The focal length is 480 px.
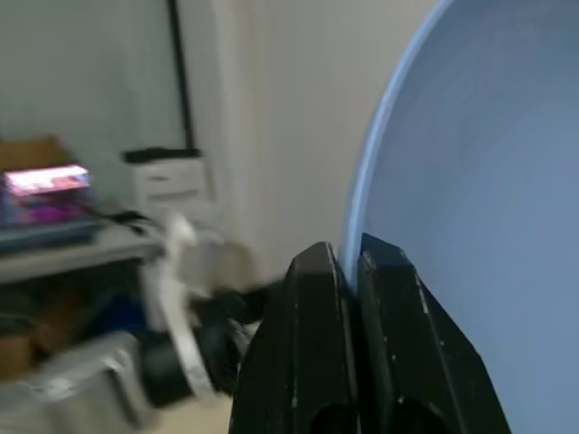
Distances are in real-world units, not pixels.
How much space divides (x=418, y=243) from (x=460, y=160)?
1.03 inches

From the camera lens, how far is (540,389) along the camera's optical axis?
0.13 metres

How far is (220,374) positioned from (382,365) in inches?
10.12

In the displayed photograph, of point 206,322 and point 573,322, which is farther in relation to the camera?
point 206,322

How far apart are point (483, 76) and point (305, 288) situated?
0.09 m

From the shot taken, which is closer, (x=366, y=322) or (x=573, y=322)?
(x=366, y=322)

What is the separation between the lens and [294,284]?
75 millimetres

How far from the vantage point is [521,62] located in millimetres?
132

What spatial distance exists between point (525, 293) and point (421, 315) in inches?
3.03

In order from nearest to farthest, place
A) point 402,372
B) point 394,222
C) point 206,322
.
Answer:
point 402,372 < point 394,222 < point 206,322

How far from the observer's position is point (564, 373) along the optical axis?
136mm

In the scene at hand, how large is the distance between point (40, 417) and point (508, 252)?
0.27m

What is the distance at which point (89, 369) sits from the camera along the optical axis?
0.957ft

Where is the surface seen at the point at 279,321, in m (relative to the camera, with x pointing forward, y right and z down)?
(0.071, -0.001, 0.015)

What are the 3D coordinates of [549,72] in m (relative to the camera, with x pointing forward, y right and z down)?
(0.138, 0.075, -0.042)

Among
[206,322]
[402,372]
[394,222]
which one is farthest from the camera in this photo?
[206,322]

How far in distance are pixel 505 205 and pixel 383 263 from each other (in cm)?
7.1

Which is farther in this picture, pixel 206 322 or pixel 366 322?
pixel 206 322

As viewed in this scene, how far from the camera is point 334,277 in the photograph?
0.08 meters

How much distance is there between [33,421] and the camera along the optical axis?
0.28 metres

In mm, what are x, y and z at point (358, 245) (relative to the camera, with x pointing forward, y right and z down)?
(84, 12, 5)

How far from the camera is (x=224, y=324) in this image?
310mm

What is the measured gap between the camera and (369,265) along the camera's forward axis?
0.08m
